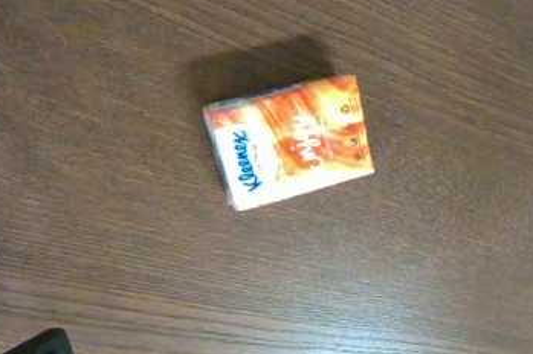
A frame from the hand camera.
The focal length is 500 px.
Measured across, the small orange Kleenex pack at column 287, row 131 comes to 0.051 m.
The distance from the camera to the small orange Kleenex pack at column 287, row 131 is 0.240 m.
Physically, the small orange Kleenex pack at column 287, row 131 is about 0.074 m in length.
